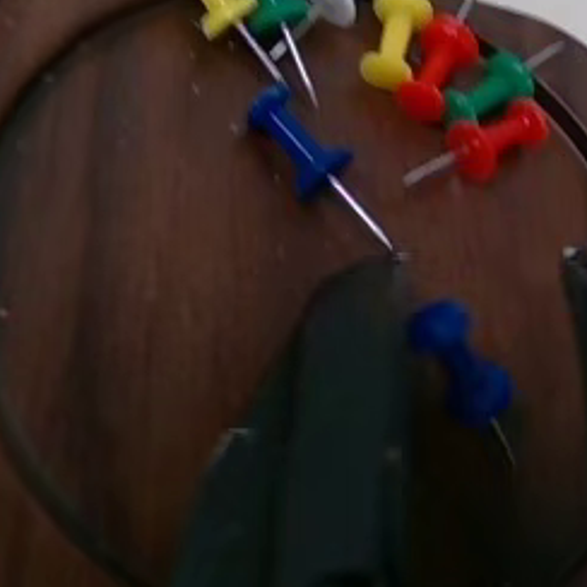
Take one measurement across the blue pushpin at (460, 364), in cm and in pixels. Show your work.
Physical size ≈ 1.8 cm
Endpoints: (422, 306), (504, 430)
Apparent size = sqrt((504 - 422)^2 + (430 - 306)^2) = 149 px
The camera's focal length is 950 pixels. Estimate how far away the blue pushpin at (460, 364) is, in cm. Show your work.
Depth = focal length * physical size / apparent size = 950 * 1.8 / 149 = 11.5 cm
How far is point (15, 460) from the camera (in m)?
0.092
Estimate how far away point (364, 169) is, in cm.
12.4
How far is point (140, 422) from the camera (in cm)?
9.9
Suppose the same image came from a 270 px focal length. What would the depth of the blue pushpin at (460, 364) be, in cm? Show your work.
Depth = focal length * physical size / apparent size = 270 * 1.8 / 149 = 3.3 cm
